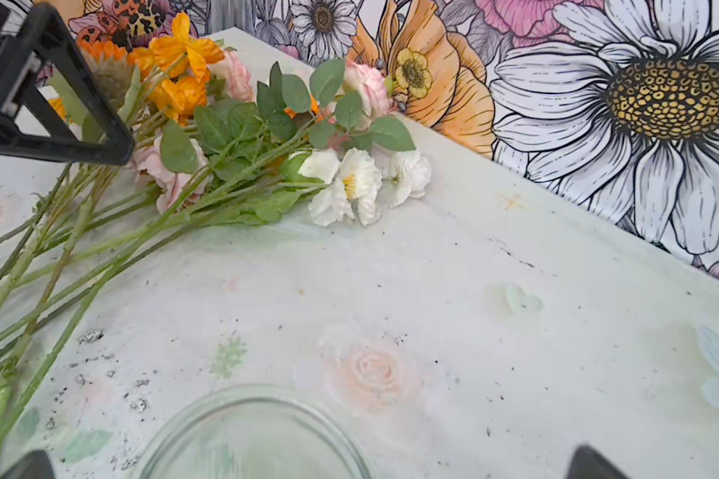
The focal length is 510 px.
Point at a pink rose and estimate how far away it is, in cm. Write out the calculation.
Position in the image: (361, 75)
Edges: (350, 62), (388, 112)
Span in pixels = √((388 − 350)² + (112 − 62)²) = 63 px
Physical span ≈ 6.4 cm
Distance = focal length × physical span / span in pixels = 510 × 6.4 / 63 = 51.8 cm
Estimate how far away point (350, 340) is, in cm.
40.7
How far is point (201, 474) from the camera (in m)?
0.146
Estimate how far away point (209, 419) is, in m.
0.147
